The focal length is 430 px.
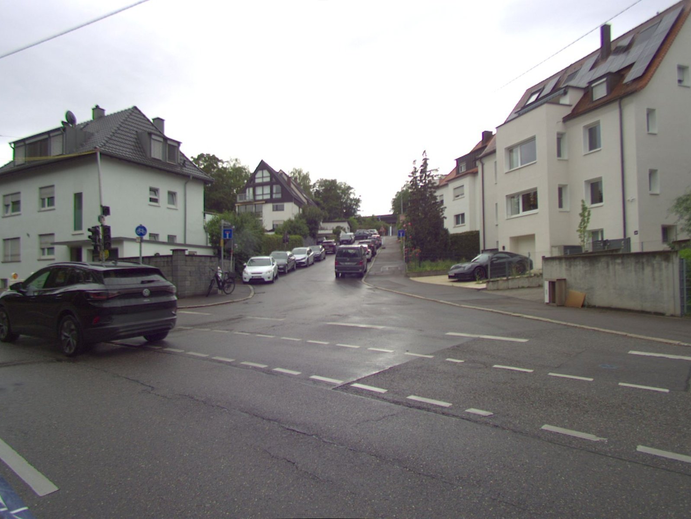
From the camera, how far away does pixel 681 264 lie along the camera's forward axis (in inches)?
413

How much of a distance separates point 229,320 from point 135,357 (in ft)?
57.3

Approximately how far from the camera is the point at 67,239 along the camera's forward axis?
24.9 metres

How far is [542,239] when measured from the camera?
25.8m

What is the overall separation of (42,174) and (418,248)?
82.9 feet

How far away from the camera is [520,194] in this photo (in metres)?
28.0

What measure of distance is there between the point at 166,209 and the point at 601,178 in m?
26.0

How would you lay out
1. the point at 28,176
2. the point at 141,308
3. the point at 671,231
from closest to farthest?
the point at 141,308 → the point at 671,231 → the point at 28,176

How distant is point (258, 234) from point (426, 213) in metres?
12.4

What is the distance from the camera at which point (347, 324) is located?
10.2m

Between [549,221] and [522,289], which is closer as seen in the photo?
[522,289]

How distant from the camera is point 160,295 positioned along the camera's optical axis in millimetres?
6832

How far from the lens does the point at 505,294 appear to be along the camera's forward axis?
16.7 meters

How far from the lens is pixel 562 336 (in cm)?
798

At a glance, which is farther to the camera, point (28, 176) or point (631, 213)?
point (28, 176)

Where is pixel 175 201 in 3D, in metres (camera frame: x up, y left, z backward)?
(3.82, 11.53, -28.64)

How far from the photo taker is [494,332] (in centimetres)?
849

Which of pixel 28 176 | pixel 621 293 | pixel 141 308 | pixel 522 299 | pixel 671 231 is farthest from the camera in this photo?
pixel 28 176

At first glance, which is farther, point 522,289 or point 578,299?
point 522,289

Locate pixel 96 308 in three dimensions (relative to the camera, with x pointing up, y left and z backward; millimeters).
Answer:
(-749, 3909, -6577)

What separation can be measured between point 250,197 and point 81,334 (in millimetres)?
65549

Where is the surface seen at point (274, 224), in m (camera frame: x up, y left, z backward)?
(5.37, 11.37, -68.38)

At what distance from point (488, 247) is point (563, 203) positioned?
7.53 m
